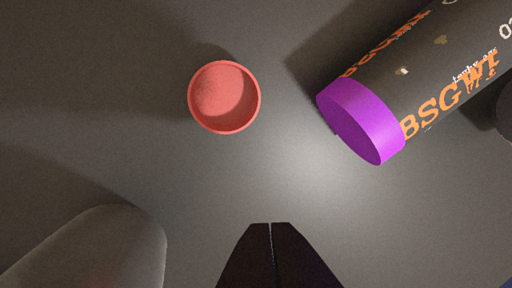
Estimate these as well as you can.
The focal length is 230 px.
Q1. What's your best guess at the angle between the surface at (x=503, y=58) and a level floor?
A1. 12°

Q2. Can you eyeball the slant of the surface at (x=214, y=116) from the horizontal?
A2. 0°

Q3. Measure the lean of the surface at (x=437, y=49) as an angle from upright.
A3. 51°

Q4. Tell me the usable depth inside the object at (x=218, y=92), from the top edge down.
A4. 1.4cm

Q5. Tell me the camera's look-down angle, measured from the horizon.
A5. 69°

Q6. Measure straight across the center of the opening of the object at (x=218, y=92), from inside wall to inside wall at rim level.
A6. 3.8cm

